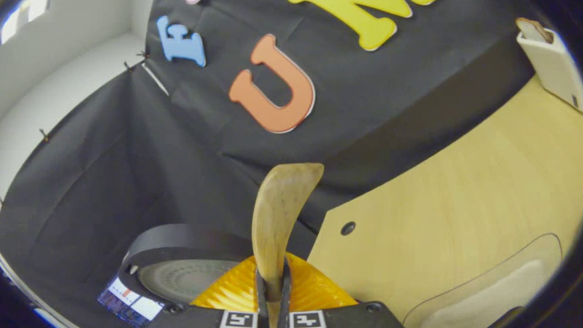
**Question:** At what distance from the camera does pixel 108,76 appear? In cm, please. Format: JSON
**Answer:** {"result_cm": 83.7}

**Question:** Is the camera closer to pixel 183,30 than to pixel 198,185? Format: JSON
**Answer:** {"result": true}

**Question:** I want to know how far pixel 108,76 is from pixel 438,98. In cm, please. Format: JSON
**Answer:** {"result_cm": 153.9}

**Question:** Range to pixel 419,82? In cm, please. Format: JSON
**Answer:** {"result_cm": 45.3}

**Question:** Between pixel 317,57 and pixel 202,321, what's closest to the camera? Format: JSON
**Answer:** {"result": "pixel 202,321"}

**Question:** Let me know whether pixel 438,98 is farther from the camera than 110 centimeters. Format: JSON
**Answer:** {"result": false}

